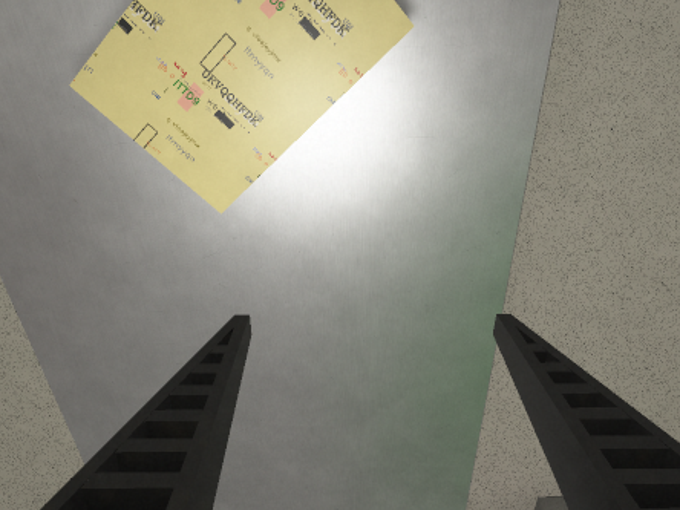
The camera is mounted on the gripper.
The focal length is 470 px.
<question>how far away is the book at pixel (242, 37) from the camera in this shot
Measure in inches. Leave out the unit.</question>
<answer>13.9</answer>
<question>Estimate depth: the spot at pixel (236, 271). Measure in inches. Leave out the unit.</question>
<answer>19.4</answer>
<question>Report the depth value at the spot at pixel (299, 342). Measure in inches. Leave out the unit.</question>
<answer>21.3</answer>
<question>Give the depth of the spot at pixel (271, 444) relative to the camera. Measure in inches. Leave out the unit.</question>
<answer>24.8</answer>
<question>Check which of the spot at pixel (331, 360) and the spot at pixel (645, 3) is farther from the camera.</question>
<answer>spot at pixel (645, 3)</answer>
